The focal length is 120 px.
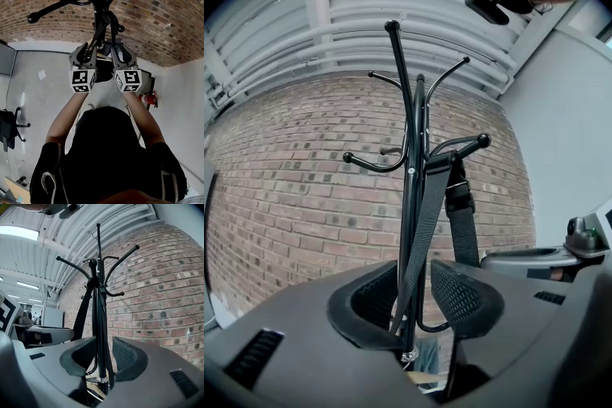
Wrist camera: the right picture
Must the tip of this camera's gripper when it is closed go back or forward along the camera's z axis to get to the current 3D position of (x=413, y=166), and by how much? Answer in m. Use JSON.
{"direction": "forward", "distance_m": 0.088}

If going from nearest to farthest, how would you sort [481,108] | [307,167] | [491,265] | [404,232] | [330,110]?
[491,265] < [404,232] < [307,167] < [330,110] < [481,108]

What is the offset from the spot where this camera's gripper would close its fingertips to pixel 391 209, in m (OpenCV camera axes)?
(-0.082, -0.031, 0.388)

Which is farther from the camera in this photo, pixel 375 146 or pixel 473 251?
pixel 375 146

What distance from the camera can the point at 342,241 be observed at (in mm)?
445

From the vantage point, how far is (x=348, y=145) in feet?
1.743

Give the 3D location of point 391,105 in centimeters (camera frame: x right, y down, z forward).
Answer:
(-10.9, -61.3, 62.5)

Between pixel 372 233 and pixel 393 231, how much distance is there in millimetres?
87

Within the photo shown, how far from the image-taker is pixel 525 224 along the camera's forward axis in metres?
0.588

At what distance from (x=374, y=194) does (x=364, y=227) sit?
5.61 inches

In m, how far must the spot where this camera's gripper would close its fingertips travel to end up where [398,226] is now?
0.383

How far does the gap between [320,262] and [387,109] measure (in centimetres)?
86.8

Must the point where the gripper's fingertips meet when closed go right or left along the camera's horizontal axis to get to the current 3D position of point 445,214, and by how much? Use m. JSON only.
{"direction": "right", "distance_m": 0.152}

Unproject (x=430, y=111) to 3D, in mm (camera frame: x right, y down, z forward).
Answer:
(134, -593, 653)

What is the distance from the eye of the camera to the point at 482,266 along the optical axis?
116 mm

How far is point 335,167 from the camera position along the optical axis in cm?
50.0

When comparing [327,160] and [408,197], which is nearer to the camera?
[408,197]

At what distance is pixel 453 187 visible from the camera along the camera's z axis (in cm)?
17.0

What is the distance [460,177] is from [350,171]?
19.28 inches

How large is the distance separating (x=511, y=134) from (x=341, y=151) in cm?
130.9

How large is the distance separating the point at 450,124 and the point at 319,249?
3.154 feet

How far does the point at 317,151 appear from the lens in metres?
0.504

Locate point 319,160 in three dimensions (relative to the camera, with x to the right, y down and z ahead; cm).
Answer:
(-43.3, -20.9, 49.6)

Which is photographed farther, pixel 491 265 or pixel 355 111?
pixel 355 111

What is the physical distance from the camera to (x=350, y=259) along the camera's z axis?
437mm

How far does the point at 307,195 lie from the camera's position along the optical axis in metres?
0.459

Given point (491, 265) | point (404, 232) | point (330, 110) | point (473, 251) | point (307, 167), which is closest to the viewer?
point (491, 265)
